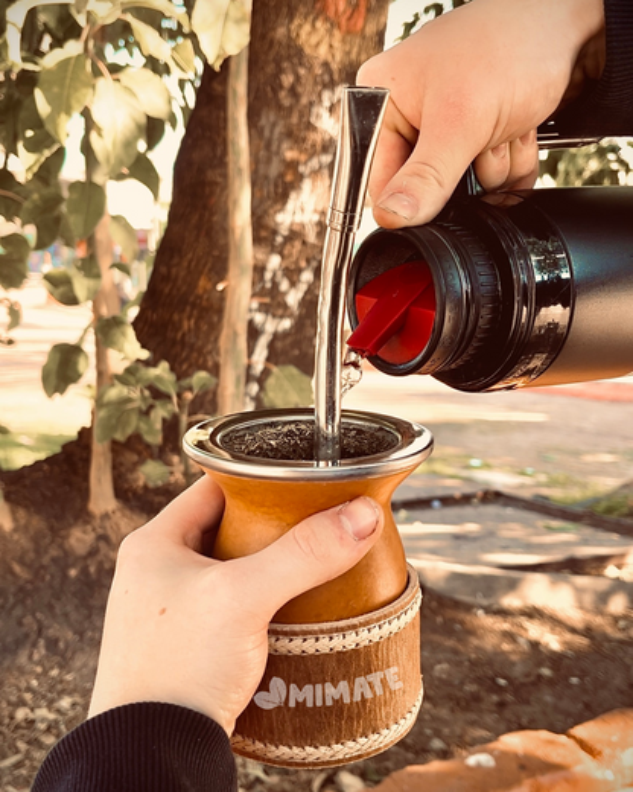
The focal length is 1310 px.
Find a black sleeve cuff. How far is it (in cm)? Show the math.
Pixel: (142, 753)
Endpoints: (44, 760), (230, 748)
Apparent span = √((230 - 44)² + (760 - 748)²) = 186 px
Actual span ≈ 6.6 cm
Depth = focal length × actual span / apparent span = 1310 × 6.6 / 186 = 46.5 cm
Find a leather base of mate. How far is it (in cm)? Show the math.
Pixel: (337, 689)
Endpoints: (244, 756), (419, 626)
Apparent span = √((419 - 244)² + (756 - 626)²) = 218 px
Actual span ≈ 8.0 cm
Depth = focal length × actual span / apparent span = 1310 × 8.0 / 218 = 48.1 cm
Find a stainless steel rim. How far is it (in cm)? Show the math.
Pixel: (280, 469)
Endpoints: (183, 445), (429, 448)
Apparent span = √((429 - 183)² + (448 - 445)²) = 246 px
Actual span ≈ 8.8 cm
Depth = focal length × actual span / apparent span = 1310 × 8.8 / 246 = 46.9 cm
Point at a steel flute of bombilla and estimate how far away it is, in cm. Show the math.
Pixel: (340, 258)
Endpoints: (318, 462), (361, 90)
Apparent span = √((361 - 318)² + (462 - 90)²) = 374 px
Actual span ≈ 13.4 cm
Depth = focal length × actual span / apparent span = 1310 × 13.4 / 374 = 46.9 cm
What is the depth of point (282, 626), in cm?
47.8
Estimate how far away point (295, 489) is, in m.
0.461
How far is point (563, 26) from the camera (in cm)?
55.7
